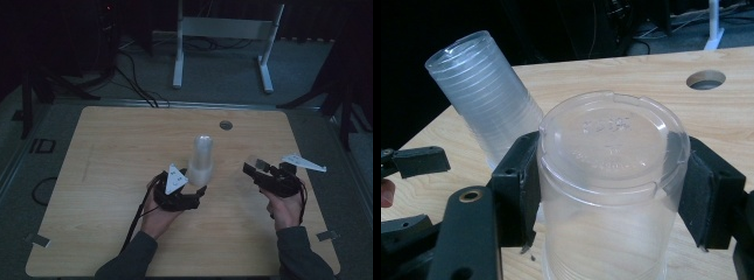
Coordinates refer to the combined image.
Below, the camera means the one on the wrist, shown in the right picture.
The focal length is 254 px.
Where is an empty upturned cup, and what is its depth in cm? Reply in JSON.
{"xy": [613, 175], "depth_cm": 7.7}
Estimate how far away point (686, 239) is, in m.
0.210
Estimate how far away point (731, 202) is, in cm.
7.2
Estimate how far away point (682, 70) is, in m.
0.388
